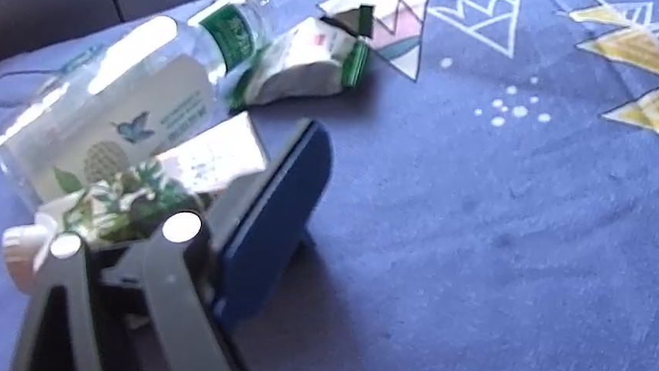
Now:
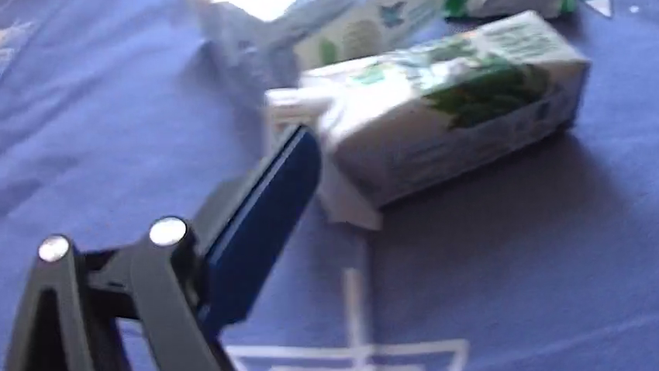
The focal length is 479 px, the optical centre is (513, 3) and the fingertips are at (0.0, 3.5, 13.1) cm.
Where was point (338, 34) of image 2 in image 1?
[76, 161]
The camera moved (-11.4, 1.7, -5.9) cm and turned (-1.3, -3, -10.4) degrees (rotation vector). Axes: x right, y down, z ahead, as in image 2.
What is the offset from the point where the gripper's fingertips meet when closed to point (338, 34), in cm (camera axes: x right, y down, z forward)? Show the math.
In image 1: (76, 161)
Lens distortion: too large to triangulate
Depth by eye ≈ 21.1 cm
Right of the camera ≈ -8.1 cm
Down from the camera ≈ 1.5 cm
Offset = (right, down, depth) − fingertips = (-8.1, 1.5, 21.1) − (0.0, 3.5, 13.1) = (-8.1, -2.0, 8.0) cm
If I closed now, would that point be between the fingertips? no
